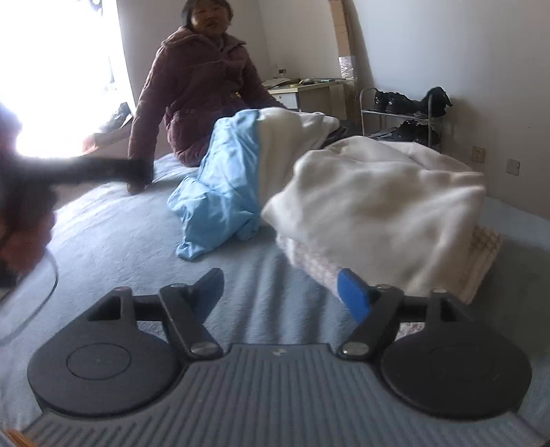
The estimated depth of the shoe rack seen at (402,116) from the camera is 109.3 cm.
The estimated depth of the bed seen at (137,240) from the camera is 52.6 cm.
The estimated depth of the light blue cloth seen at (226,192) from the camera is 47.7 cm.
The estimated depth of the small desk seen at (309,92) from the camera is 133.4 cm.
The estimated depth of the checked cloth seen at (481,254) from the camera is 24.0 cm.
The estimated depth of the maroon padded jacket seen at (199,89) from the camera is 85.2 cm.
